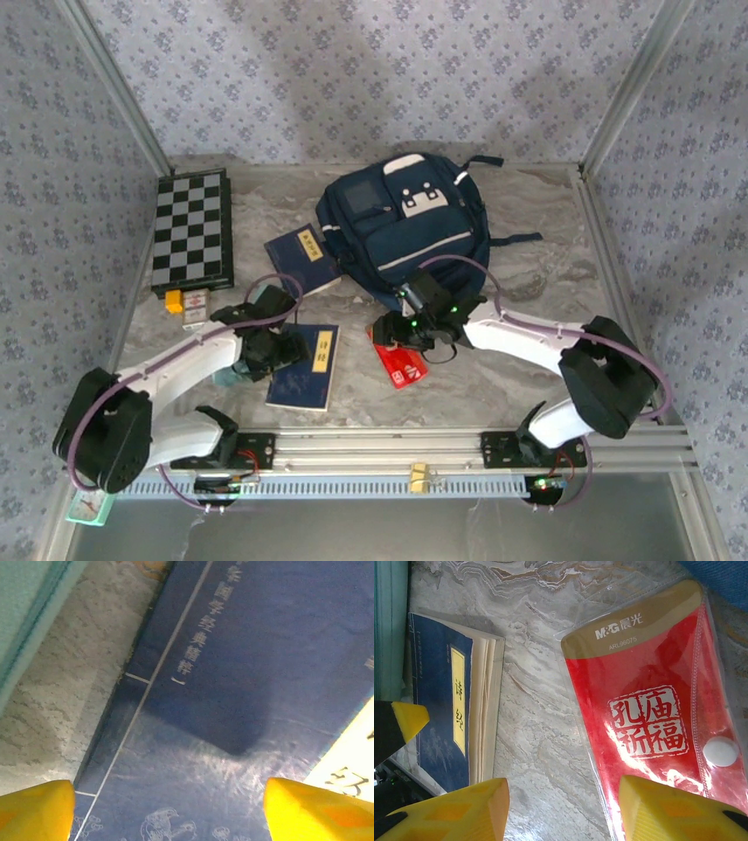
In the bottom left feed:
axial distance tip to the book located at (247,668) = 21 millimeters.
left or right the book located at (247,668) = Right.
